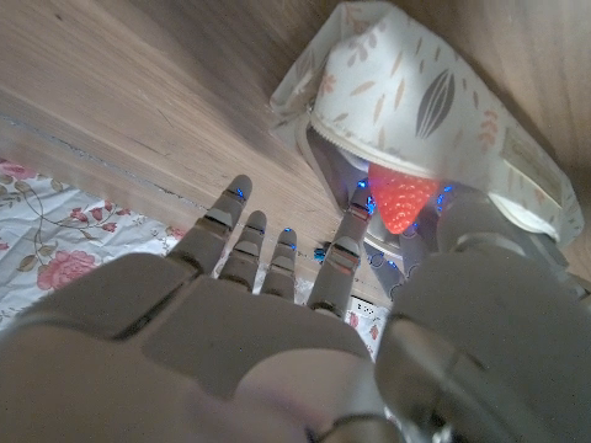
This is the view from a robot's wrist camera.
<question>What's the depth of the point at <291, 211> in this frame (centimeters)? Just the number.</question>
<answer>31.7</answer>
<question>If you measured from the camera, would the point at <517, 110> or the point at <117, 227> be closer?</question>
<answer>point at <517, 110></answer>
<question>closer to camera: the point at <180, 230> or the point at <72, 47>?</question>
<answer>point at <72, 47></answer>
